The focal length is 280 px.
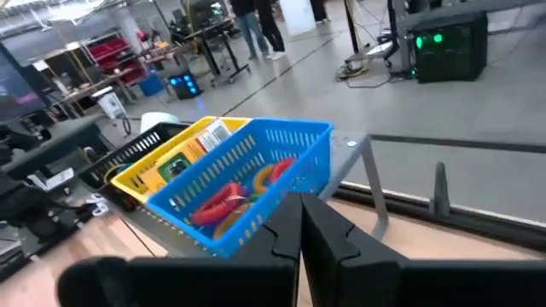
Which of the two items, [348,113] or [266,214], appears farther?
[348,113]

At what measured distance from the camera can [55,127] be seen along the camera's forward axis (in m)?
1.24

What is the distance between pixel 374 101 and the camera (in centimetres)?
265.1

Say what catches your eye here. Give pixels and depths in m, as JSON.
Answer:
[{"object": "blue bin", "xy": [290, 125], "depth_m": 0.288}]

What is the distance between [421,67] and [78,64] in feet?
17.76

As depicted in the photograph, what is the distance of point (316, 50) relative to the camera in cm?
482.7

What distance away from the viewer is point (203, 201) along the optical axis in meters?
0.28

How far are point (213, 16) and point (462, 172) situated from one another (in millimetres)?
4221

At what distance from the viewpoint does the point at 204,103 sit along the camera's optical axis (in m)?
4.44

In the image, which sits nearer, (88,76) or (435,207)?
(435,207)

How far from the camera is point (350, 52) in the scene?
4.16m

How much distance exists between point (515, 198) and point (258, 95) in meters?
3.18

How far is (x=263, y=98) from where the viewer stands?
3.83m

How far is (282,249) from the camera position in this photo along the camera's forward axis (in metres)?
0.06

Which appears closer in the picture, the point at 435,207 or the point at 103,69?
the point at 435,207

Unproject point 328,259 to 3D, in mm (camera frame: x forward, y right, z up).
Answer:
(66, 13, -25)

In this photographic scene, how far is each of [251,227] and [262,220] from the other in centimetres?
1.1

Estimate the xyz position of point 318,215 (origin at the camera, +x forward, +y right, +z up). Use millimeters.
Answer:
(81, 13, -18)
